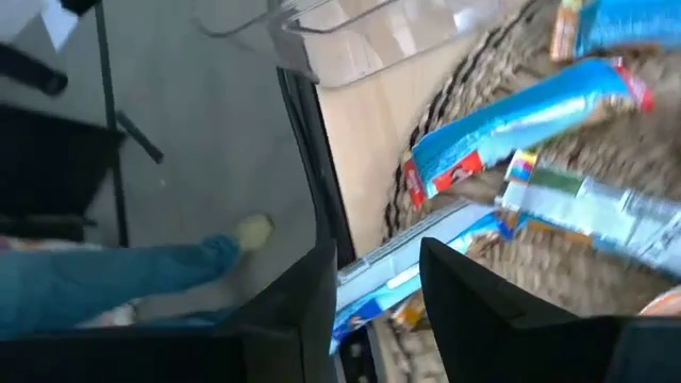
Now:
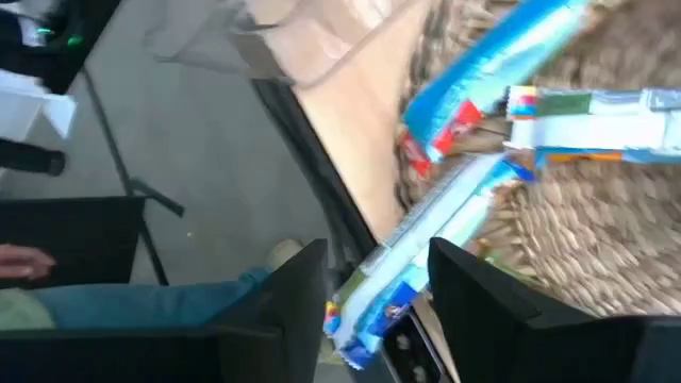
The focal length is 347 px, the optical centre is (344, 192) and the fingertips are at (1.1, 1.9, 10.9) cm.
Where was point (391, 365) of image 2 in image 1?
[340, 368]
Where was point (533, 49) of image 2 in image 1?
[544, 124]
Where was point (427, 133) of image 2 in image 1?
[431, 170]
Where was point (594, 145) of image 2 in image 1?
[570, 223]
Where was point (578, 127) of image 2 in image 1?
[562, 204]
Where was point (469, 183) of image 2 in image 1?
[457, 226]
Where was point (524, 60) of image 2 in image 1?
[534, 130]
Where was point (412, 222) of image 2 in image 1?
[395, 247]
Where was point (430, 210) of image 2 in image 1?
[415, 240]
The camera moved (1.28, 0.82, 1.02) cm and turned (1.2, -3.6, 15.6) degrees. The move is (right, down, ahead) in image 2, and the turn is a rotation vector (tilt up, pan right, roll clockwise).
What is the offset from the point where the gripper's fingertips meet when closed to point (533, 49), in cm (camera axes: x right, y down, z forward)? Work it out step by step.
In image 1: (544, 124)
Lens distortion: small
With the camera's turn undone = (544, 124) rotated by (-1.2, 3.6, -15.6) degrees = (547, 73)
Disparity in y = 73 − 49 = 24 px
Pixels from centre = 73 − 192 = -119 px
Depth = (focal length × move down − pixels from centre × move ahead) / disparity = (347 × 0.82 − (-119) × 1.02) / 24 = (284.54 − (-121.38)) / 24 = 405.92 / 24 = 16.9 cm
Right of the camera ≈ 9.3 cm
Down from the camera ≈ -7.1 cm
From the fingertips = (right, down, depth) − fingertips = (9.3, -7.1, 16.9) − (1.1, 1.9, 10.9) = (8.2, -9.0, 6.0) cm
Is that point where the fingertips would close? no
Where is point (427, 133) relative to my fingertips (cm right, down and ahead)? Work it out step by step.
In image 1: (431, 170)
Lens distortion: small
With the camera's turn undone = (431, 170) rotated by (-1.2, 3.6, -15.6) degrees = (446, 151)
Disparity in x = 446 − 427 = 19 px
Pixels from centre = 446 − 344 = 102 px
Depth = (focal length × move right − pixels from centre × move ahead) / disparity = (347 × 1.28 − 102 × 1.02) / 19 = (444.16 − 104.04) / 19 = 340.12 / 19 = 17.9 cm
Right of the camera = (x − centre x) × depth / focal length = (427 − 344) × 17.9 / 347 = 4.3 cm
Down from the camera = (y − centre y) × depth / focal length = (133 − 192) × 17.9 / 347 = -3.0 cm
From the fingertips = (right, down, depth) − fingertips = (4.3, -3.0, 17.9) − (1.1, 1.9, 10.9) = (3.2, -4.9, 7.0) cm
Is that point where the fingertips would close? no
